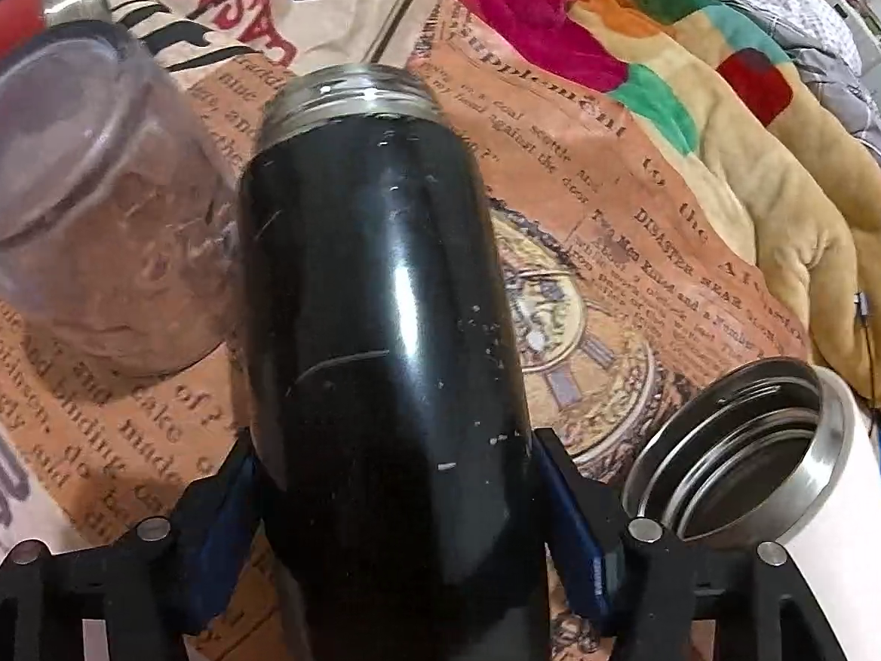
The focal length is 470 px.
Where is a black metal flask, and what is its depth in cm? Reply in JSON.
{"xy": [384, 369], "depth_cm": 8.3}
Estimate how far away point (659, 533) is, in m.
0.073
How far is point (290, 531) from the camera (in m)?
0.085
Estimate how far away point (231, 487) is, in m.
0.089
